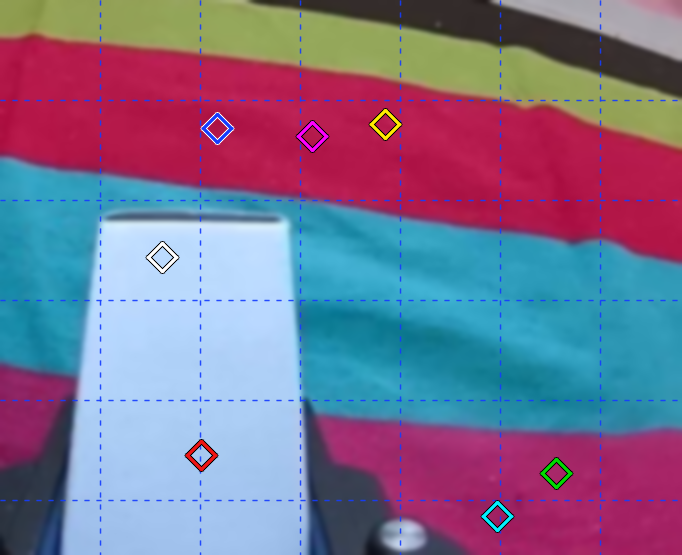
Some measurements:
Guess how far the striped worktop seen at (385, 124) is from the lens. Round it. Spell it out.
twenty centimetres

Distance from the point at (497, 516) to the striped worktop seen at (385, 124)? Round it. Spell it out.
thirteen centimetres

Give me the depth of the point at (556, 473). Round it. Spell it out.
fourteen centimetres

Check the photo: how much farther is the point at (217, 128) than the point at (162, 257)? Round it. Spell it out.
eight centimetres

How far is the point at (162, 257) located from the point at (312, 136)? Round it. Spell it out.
ten centimetres

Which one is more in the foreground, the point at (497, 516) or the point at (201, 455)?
the point at (201, 455)

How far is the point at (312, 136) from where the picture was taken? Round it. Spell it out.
nineteen centimetres

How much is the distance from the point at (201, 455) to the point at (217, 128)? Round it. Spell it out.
twelve centimetres

